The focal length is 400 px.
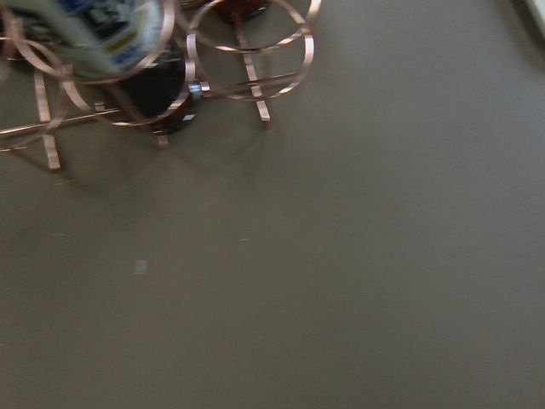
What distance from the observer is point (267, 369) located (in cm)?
30.0

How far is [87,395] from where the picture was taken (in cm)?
29.2

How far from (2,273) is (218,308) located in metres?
0.170

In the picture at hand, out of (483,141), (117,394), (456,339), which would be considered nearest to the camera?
(117,394)

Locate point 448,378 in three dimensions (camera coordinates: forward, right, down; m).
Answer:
(0.313, 0.139, 0.136)

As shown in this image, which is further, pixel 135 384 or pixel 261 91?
pixel 261 91

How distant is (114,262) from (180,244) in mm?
53

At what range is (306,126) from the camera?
0.347m

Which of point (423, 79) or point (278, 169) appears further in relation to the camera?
point (423, 79)

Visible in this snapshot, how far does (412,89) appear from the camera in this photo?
36.2 cm

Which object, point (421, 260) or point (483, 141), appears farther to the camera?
point (483, 141)

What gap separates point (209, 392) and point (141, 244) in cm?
12.4

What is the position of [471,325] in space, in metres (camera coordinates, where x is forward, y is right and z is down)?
(0.322, 0.162, 0.096)

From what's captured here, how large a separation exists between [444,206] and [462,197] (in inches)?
0.74

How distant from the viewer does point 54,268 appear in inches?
12.20

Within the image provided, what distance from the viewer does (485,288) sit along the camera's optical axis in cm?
32.9

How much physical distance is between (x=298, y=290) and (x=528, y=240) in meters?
0.204

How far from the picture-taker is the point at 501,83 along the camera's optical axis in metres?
0.370

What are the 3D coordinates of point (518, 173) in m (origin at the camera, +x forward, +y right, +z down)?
(0.352, 0.218, -0.030)

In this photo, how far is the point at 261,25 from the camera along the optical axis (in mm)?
369

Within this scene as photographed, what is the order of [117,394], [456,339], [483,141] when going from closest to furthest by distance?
[117,394] < [456,339] < [483,141]

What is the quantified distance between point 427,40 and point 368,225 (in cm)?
19.0

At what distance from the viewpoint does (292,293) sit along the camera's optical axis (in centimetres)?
31.5
